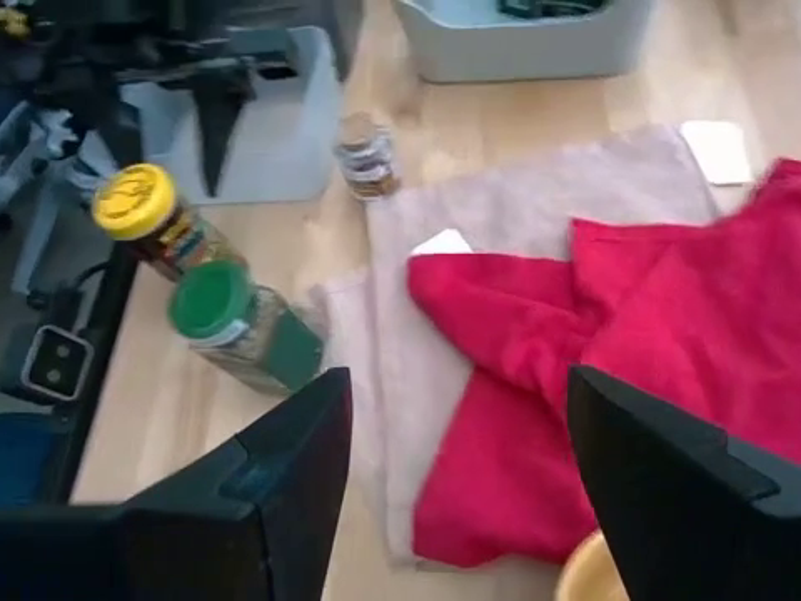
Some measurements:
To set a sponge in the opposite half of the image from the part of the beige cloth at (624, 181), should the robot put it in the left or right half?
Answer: left
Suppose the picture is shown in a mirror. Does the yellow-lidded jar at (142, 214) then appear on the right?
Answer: yes
